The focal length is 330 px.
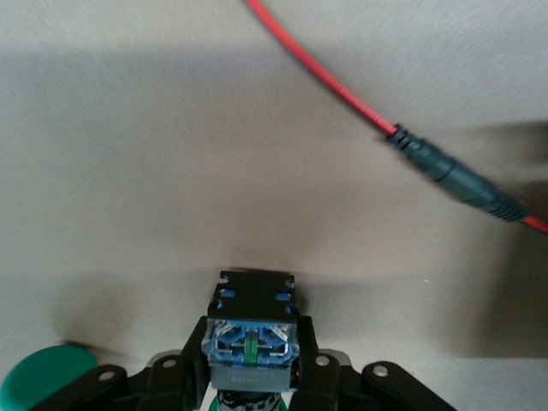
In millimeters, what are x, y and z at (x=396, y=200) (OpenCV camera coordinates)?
(46, -3, 128)

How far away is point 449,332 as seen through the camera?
6.17 inches

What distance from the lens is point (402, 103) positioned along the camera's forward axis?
0.111 metres

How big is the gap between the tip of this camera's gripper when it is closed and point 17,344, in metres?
0.129

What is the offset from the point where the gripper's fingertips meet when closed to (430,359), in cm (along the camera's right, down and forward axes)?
(8.7, 1.3, 0.1)

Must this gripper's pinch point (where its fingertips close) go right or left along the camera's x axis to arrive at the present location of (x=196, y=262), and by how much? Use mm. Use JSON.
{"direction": "left", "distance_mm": 25}

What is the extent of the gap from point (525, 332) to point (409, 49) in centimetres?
14.0

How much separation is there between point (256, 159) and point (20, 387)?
150mm

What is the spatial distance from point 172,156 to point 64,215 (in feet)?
0.185

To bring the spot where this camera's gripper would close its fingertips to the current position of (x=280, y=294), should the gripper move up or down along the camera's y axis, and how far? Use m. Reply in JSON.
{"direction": "up", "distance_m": 0.027}

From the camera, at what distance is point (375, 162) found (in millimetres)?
121

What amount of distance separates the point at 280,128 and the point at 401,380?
9.1 cm

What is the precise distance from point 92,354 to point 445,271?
0.180 meters

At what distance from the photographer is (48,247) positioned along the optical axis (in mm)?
146

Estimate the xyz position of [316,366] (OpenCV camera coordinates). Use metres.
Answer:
(0.014, 0.054, 0.113)

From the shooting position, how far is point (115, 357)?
0.176m

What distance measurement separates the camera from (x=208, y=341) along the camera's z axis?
4.88 inches

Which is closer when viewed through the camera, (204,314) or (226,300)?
(226,300)

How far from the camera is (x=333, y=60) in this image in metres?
0.107

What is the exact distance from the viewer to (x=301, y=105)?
11.3 cm

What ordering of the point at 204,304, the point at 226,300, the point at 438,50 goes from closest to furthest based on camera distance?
the point at 438,50, the point at 226,300, the point at 204,304

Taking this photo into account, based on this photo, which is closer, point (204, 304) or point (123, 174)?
point (123, 174)

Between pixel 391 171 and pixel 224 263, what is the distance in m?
0.078

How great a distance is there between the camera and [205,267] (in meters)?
0.146

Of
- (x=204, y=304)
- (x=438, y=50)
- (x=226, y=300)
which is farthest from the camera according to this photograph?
(x=204, y=304)

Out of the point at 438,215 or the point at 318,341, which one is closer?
the point at 438,215

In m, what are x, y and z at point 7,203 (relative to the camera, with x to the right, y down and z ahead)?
(-0.112, -0.002, 0.136)
